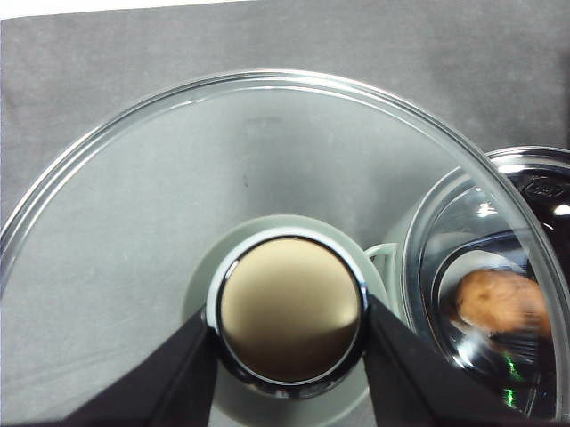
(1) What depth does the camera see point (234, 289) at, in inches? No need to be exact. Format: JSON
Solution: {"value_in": 4}
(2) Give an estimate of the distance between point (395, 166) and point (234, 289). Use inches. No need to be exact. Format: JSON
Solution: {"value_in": 16}
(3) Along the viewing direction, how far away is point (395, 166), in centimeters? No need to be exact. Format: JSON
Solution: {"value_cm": 49}
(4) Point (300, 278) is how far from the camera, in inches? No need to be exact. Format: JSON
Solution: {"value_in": 4}
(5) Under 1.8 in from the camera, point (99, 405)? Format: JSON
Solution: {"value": false}
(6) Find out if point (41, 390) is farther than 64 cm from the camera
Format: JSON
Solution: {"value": false}
